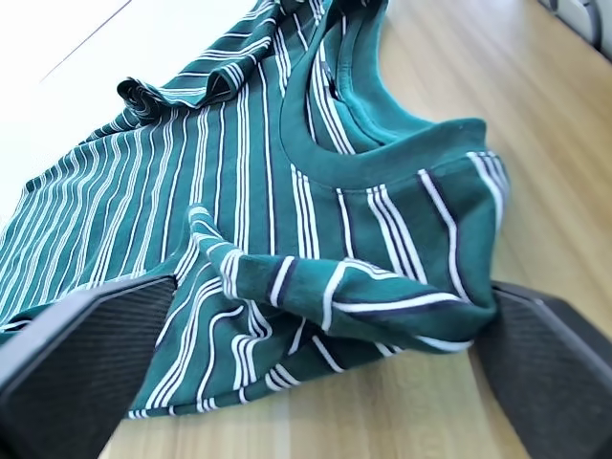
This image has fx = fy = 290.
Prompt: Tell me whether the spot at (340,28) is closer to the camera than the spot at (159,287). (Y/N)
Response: N.

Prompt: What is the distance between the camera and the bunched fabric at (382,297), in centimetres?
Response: 7 cm.

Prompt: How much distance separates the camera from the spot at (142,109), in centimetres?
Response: 26 cm.

